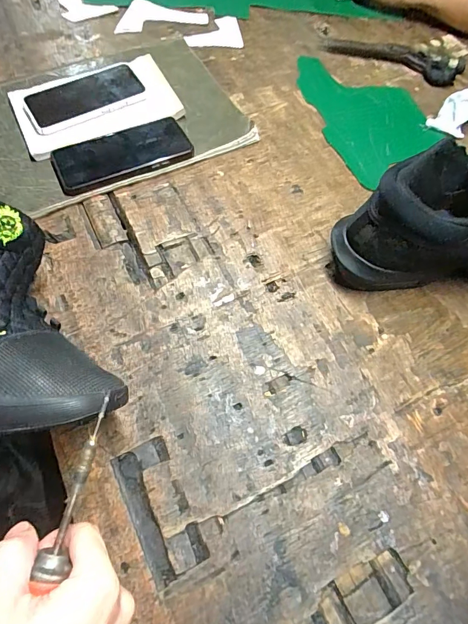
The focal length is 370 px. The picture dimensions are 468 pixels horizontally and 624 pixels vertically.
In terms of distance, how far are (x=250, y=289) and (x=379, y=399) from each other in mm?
170

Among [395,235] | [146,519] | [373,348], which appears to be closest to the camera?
[146,519]

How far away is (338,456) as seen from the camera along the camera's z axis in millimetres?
339

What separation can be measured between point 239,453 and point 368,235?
0.24 metres

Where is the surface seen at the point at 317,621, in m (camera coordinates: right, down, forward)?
(0.061, 0.229, 0.287)

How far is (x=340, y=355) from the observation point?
1.254 ft

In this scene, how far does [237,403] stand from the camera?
355 millimetres

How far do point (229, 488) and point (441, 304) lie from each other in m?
0.29

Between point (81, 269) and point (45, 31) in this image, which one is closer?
point (81, 269)

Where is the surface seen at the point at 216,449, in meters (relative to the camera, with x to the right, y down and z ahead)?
(-0.015, 0.121, 0.337)

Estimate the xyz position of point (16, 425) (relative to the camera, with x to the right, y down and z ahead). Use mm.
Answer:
(-141, 73, 244)

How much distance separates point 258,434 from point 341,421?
7.8 cm

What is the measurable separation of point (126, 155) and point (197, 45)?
1.024 ft

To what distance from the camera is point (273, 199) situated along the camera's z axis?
0.47 m

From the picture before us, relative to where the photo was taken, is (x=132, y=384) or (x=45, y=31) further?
(x=45, y=31)

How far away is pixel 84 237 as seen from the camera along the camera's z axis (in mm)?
436

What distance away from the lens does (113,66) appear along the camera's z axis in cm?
53.0

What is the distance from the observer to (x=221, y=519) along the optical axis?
313 millimetres

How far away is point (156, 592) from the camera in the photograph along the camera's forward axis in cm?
29.0

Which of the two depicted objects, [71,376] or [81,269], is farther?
[81,269]

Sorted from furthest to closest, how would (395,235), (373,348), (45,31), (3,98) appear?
(45,31), (3,98), (373,348), (395,235)

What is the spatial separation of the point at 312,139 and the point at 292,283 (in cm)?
24.5

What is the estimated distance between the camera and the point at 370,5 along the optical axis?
69.7cm
